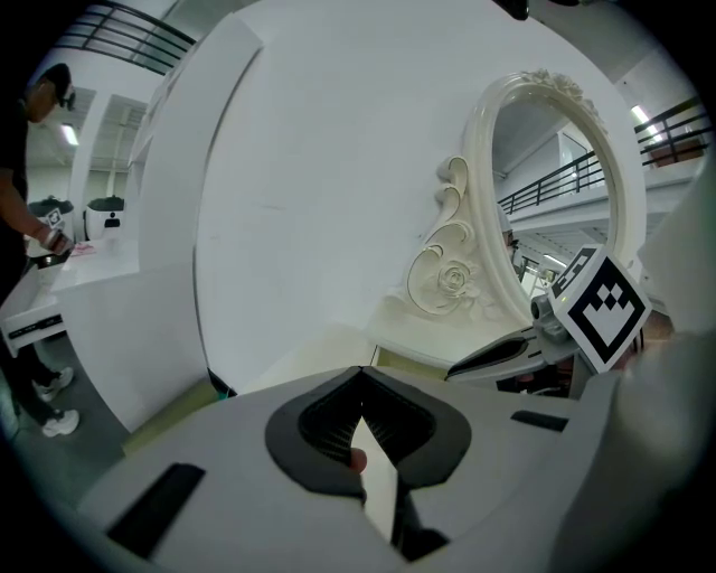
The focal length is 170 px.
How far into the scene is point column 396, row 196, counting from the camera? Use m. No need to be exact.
0.33 m
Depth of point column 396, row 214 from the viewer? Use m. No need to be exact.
0.34 m
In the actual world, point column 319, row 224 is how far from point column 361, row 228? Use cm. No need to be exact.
11 cm
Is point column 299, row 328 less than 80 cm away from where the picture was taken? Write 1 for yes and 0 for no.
1
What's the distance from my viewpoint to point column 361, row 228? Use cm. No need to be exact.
36 cm
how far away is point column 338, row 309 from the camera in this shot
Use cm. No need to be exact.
41 cm
